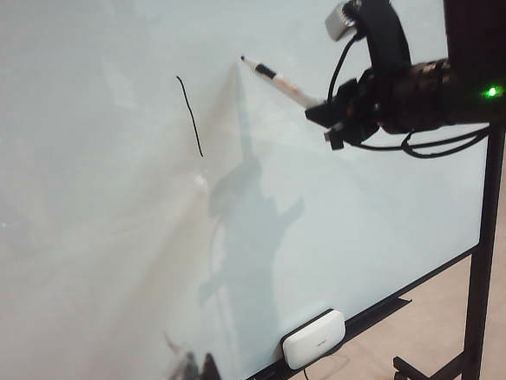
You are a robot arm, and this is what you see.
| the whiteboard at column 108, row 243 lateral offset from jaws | Left 154 mm. |
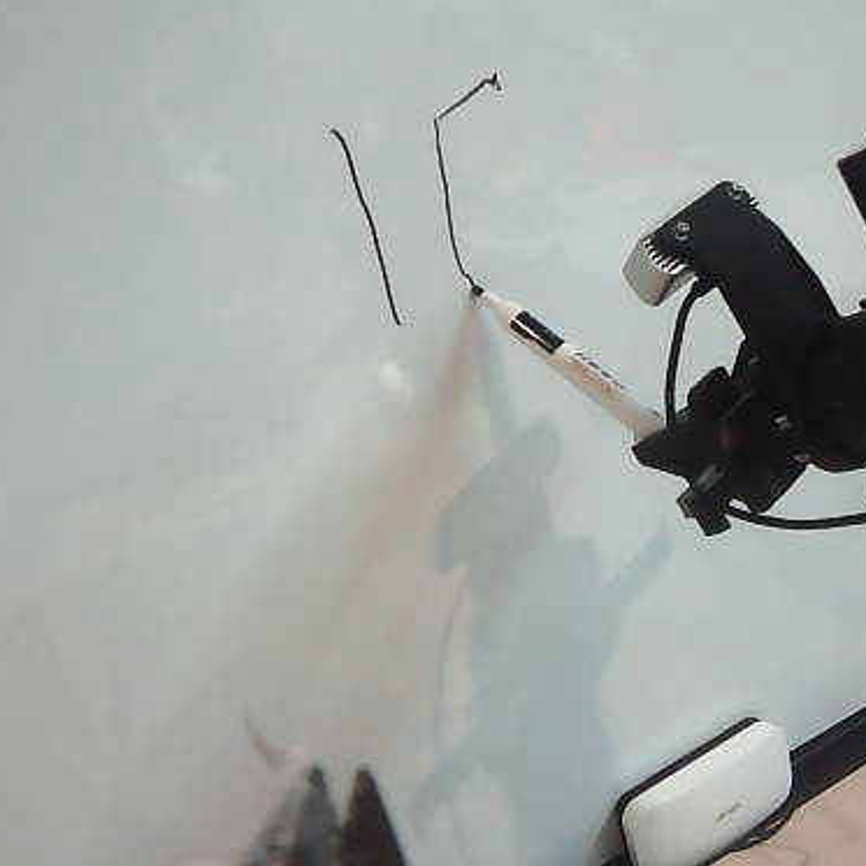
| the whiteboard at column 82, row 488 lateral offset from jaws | Left 159 mm. |
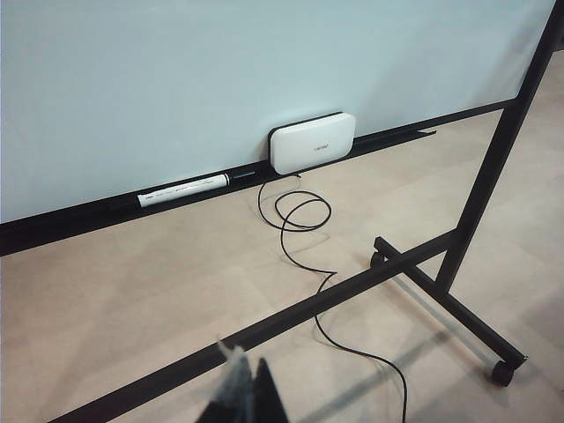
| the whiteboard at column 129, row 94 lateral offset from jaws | Left 151 mm. |
